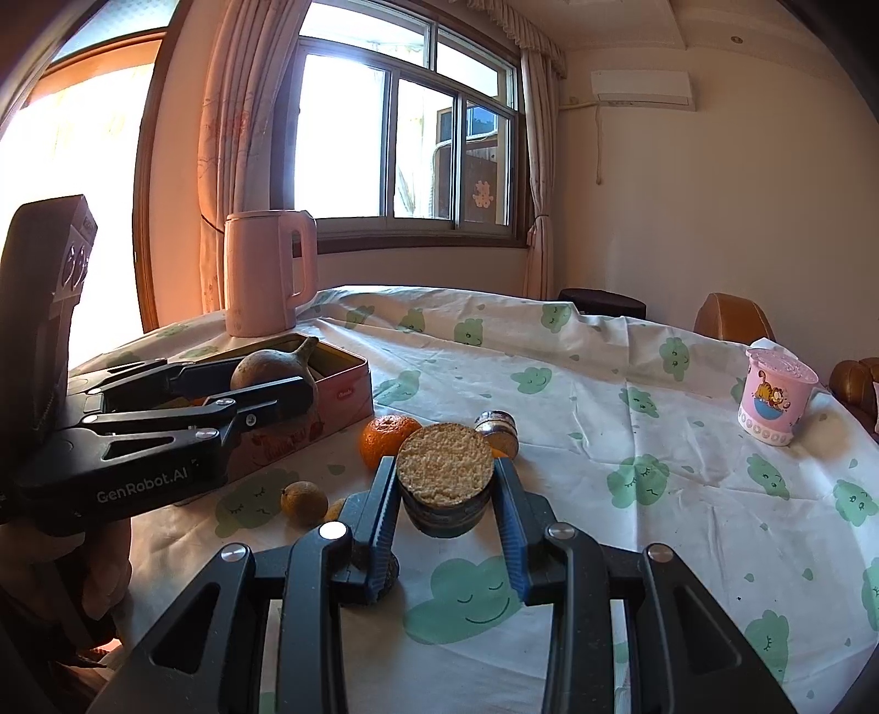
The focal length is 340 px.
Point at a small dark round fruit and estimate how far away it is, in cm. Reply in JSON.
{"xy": [303, 502], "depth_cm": 16.5}
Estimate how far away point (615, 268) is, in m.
2.191
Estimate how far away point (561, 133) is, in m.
2.050
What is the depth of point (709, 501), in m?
0.177
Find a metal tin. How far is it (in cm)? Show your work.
Position in the image: (495, 425)
Edges: (483, 412), (518, 448)
Apparent span = sqrt((518 - 483)**2 + (448 - 412)**2) = 50 px
Physical span ~ 3.6 cm
Distance = focal length * physical span / apparent span = 340 * 3.6 / 50 = 24.5 cm
